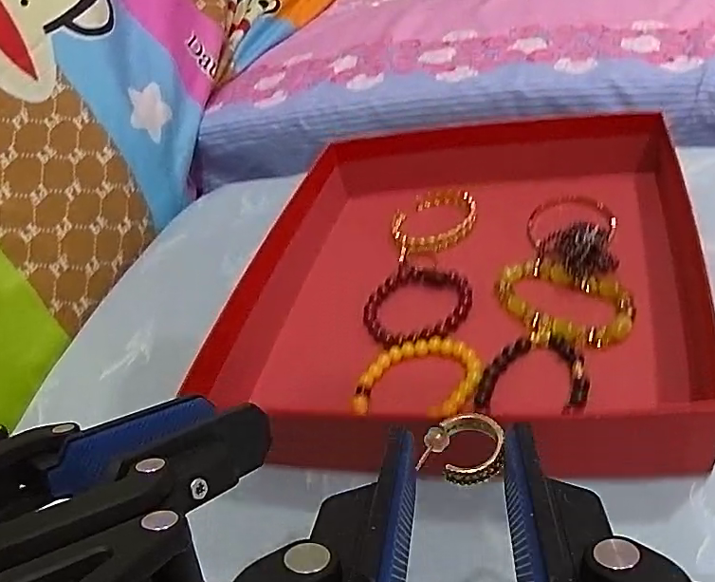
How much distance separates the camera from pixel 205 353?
0.29 m

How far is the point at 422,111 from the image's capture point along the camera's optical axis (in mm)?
487

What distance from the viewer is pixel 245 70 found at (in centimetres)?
69.1

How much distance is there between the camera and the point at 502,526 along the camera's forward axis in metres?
0.22

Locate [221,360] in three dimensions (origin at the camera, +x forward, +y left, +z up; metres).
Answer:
(0.304, 0.072, -0.036)

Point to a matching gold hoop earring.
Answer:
(472, 449)

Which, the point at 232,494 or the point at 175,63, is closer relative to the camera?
the point at 232,494

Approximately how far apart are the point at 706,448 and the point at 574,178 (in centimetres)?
24.0

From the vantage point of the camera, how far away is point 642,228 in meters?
0.33

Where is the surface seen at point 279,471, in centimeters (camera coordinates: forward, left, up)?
(28.0, 4.1, -8.8)

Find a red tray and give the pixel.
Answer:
(692, 268)

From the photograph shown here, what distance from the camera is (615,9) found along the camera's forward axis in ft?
1.76

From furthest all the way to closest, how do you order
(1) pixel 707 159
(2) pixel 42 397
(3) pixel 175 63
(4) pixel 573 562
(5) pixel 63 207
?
(3) pixel 175 63 → (5) pixel 63 207 → (2) pixel 42 397 → (1) pixel 707 159 → (4) pixel 573 562

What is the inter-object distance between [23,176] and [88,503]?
41.8 cm

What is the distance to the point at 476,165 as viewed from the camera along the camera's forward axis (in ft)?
1.32

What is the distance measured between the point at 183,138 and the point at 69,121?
0.465 feet

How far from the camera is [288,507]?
26.4cm

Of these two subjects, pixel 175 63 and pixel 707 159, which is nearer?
pixel 707 159

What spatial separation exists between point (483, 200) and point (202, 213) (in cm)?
26.0
